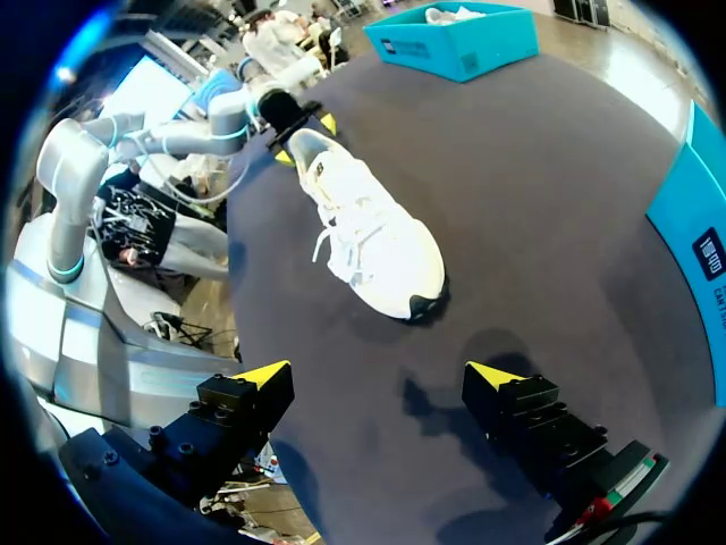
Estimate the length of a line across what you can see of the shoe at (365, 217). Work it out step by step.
Physical span ≈ 8.5 cm
Endpoints: (330, 253), (389, 195)
Span in the image = √((389 − 330)² + (253 − 195)²) = 83 px
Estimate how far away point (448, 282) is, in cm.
25.3
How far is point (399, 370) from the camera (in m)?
0.247
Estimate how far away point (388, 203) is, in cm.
23.1
